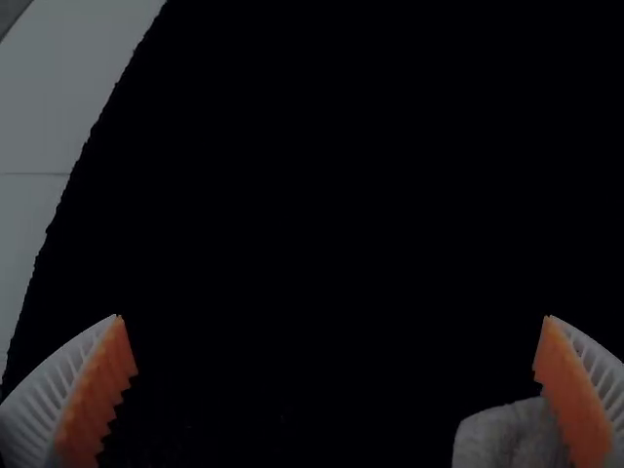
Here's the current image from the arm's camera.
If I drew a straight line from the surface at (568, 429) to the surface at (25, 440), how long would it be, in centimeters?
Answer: ~11.0 centimeters
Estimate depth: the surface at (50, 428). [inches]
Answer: ~3.1 inches
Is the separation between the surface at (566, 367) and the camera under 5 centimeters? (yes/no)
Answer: no
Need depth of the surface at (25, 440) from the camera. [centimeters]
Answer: ~7.6 centimeters
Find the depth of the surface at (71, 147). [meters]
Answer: ~0.308 meters
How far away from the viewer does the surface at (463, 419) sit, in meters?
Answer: ~0.204 meters
